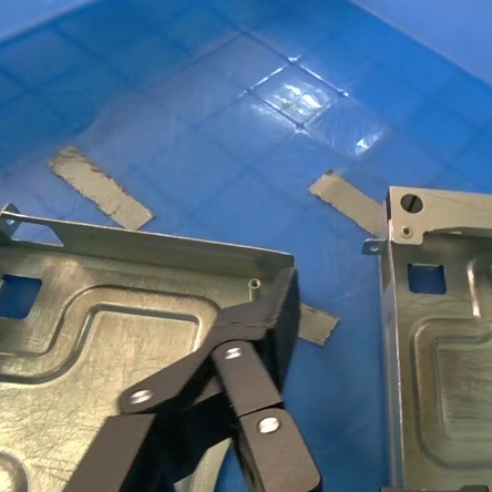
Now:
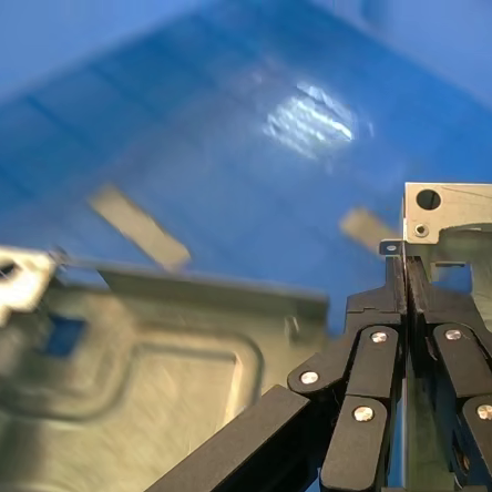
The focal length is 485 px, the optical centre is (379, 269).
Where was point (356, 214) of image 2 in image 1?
[328, 178]
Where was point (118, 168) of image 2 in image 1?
[79, 129]
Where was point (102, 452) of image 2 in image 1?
[54, 413]
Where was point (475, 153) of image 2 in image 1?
[453, 119]
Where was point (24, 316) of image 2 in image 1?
out of view
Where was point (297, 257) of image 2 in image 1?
[265, 220]
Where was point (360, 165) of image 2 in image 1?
[333, 129]
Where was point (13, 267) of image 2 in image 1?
out of view
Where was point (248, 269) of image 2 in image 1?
[214, 232]
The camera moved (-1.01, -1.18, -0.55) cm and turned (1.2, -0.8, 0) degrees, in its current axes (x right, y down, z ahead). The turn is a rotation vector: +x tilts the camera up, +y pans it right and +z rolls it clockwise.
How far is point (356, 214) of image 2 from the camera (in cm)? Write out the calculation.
Same point in image 1: (328, 178)
Lens distortion: small
With the camera's turn undone = (328, 178) rotated by (-1.2, 0.8, 0) degrees = (335, 189)
Disparity in y = 189 − 214 = -25 px
Pixels from centre = 189 − 269 = -80 px
Depth = (focal length × move down − pixels from centre × move ahead) ÷ disparity = (485 × (-1.18) − (-80) × (-0.55)) ÷ (-25) = (-572.3 − 44) ÷ (-25) = -616.3 ÷ (-25) = 24.7 cm
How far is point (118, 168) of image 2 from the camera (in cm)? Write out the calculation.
Same point in image 1: (79, 129)
Lens distortion: small
With the camera's turn undone = (79, 129) rotated by (-1.2, 0.8, 0) degrees = (90, 141)
Disparity in x = 90 − 118 = -28 px
Pixels from centre = 90 − 379 = -289 px
Depth = (focal length × move right − pixels from centre × move ahead) ÷ disparity = (485 × (-1.01) − (-289) × (-0.55)) ÷ (-28) = (-489.85 − 158.95) ÷ (-28) = -648.8 ÷ (-28) = 23.2 cm
